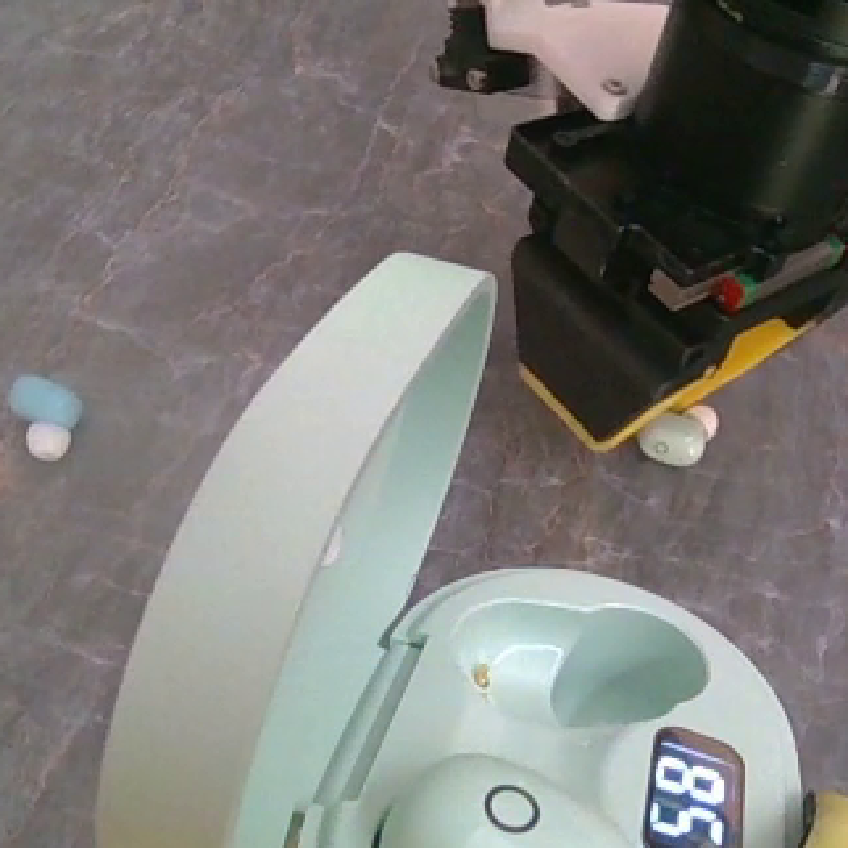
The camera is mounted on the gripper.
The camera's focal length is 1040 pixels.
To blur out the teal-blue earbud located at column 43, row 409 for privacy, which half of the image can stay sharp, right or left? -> Right
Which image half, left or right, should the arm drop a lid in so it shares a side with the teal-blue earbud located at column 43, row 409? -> Left
